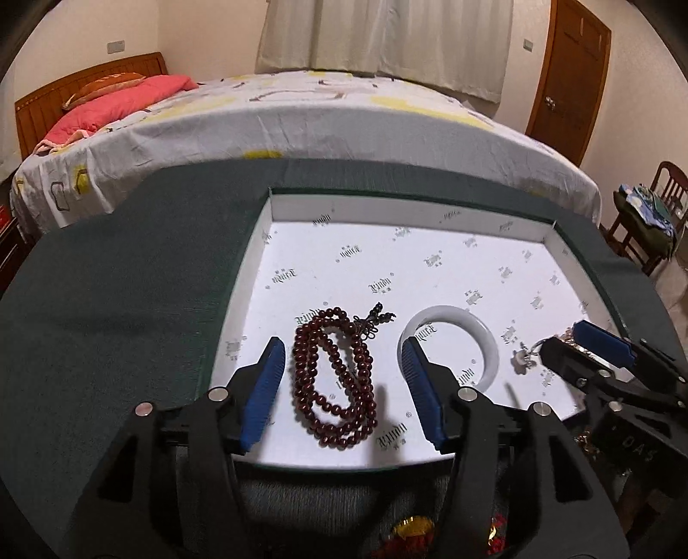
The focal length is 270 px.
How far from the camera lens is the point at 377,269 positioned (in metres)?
0.20

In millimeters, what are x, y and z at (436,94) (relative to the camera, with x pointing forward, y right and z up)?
(1029, 458, 912)

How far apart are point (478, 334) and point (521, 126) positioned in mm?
2248

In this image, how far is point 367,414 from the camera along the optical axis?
0.402 feet

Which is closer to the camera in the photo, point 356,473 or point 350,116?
point 356,473

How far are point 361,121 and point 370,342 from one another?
38.6 centimetres

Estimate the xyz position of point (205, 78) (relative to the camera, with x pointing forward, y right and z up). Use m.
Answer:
(1.297, -0.995, 1.433)

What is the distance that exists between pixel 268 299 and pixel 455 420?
0.14 meters

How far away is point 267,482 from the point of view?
98 millimetres

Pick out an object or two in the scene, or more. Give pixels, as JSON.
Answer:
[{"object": "pink quilt", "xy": [124, 101]}, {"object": "dark green cloth-covered table", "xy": [107, 301]}]

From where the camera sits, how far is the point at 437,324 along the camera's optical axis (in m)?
0.17

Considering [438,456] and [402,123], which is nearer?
[438,456]

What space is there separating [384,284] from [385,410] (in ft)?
0.31

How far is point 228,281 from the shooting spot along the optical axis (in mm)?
149

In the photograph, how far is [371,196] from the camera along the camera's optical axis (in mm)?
229

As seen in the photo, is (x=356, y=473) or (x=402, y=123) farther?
(x=402, y=123)

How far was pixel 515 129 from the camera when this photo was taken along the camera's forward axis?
4.990 ft

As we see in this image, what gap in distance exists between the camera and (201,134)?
39.6cm
